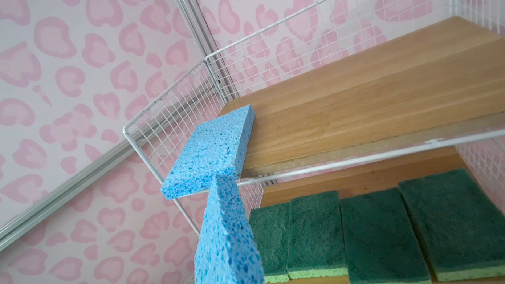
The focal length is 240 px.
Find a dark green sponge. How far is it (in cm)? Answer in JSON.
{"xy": [268, 219], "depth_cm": 36.8}
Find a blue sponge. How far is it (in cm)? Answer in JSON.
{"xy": [236, 264], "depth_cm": 10.1}
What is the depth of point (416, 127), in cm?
15.8
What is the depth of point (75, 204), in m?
0.571
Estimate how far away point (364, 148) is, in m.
0.170
